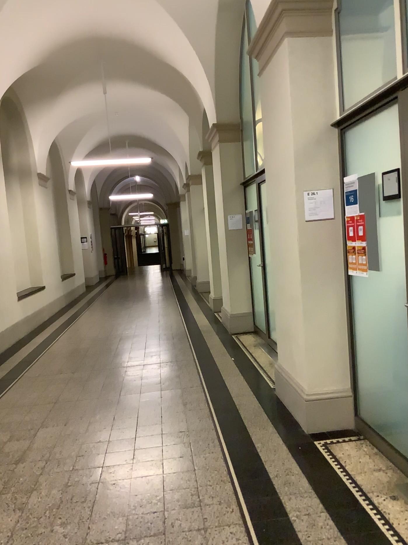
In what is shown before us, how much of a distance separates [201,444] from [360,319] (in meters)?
1.46

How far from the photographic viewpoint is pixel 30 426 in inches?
151

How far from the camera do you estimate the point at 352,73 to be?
328 cm

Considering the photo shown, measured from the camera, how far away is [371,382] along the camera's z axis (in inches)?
136

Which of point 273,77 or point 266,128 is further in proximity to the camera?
point 266,128

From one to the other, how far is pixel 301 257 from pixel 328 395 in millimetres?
1029

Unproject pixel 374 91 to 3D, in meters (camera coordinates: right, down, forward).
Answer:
(0.98, -1.04, 2.66)

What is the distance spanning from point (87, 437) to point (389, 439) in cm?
216

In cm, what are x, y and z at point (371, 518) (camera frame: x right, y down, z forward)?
(84, 122, 232)

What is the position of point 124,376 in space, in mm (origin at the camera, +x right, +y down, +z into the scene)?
(-838, 1093, 4915)

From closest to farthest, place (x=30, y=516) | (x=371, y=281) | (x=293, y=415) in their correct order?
(x=30, y=516) < (x=371, y=281) < (x=293, y=415)

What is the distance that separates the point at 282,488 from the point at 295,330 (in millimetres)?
1123

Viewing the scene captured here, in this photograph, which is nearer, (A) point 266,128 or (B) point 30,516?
(B) point 30,516

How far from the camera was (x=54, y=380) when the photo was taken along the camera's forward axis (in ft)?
16.3

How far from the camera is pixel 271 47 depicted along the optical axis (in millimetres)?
3285

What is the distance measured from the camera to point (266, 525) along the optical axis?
2.34 meters

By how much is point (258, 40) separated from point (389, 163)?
1.50m

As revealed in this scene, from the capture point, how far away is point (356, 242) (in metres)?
3.22

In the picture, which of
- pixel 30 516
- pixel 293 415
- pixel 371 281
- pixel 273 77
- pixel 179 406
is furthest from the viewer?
pixel 179 406

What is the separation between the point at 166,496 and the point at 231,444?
73 centimetres

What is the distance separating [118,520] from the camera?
2463 mm

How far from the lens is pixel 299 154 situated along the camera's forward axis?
3.26m

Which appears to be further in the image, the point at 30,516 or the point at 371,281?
the point at 371,281
